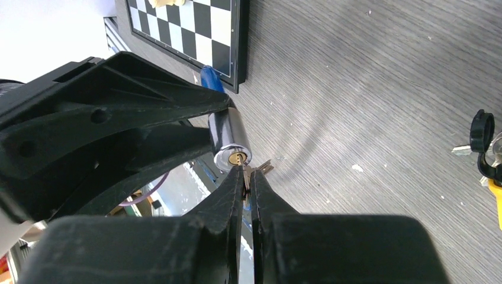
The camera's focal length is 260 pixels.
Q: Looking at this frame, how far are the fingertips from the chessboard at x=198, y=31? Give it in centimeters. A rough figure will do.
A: 24
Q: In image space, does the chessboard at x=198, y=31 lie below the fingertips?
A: no
